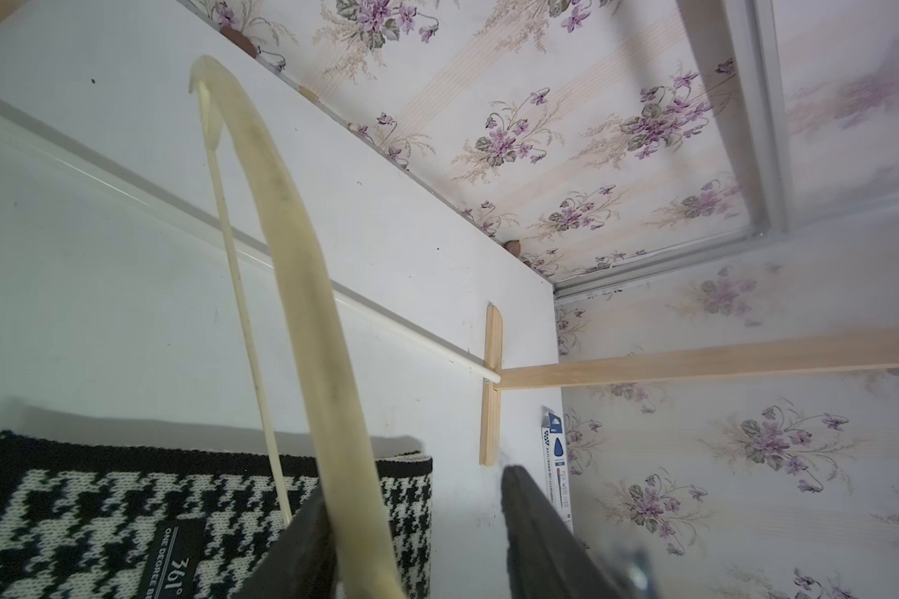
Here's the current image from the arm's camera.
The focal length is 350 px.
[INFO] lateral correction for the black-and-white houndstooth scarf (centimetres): left by 20.8
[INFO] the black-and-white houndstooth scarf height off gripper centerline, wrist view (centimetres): down by 10.7
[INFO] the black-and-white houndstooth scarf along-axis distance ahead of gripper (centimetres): 5.2
